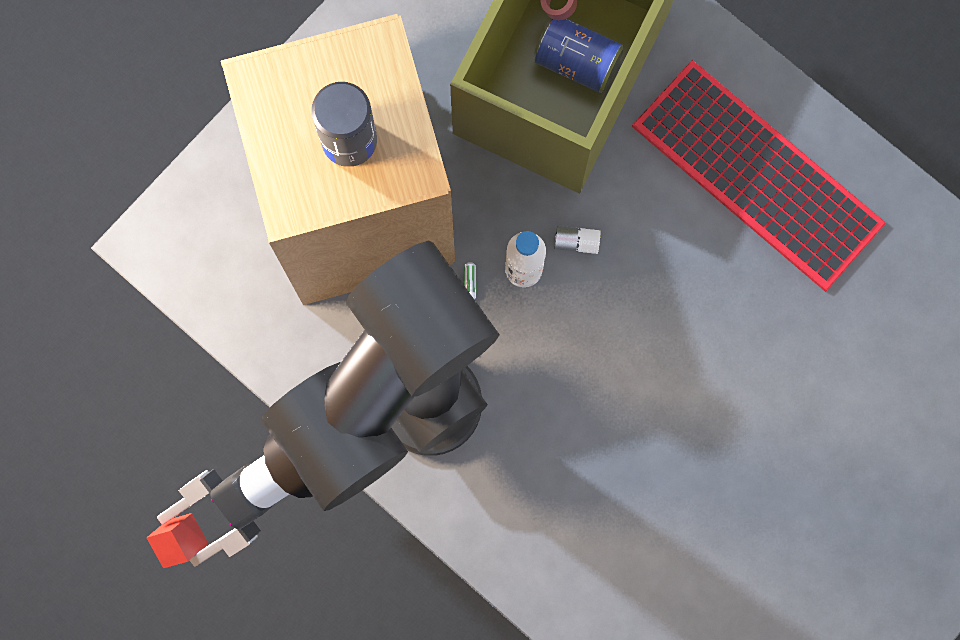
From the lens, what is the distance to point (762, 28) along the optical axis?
329.9 cm

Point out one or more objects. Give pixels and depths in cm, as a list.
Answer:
- battery [577, 239]: 228.6 cm
- keyboard [759, 175]: 231.9 cm

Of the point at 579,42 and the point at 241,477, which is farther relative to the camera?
the point at 579,42

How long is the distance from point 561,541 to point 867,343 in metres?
0.507

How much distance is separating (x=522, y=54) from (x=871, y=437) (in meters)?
0.728

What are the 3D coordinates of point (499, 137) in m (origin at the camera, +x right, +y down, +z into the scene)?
(0.027, -0.249, 2.254)

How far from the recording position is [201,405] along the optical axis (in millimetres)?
3161

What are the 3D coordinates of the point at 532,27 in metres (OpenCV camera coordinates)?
(0.075, -0.420, 2.373)

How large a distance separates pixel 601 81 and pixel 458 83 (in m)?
0.259

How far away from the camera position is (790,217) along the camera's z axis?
2312mm

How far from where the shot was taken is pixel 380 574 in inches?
122.19

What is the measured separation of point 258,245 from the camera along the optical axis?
7.604 ft

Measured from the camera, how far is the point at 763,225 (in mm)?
2306

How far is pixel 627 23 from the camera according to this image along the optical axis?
237.4 cm

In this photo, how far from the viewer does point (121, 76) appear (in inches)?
129.12

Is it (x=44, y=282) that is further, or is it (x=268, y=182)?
(x=44, y=282)

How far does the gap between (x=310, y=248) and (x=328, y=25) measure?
1.646ft
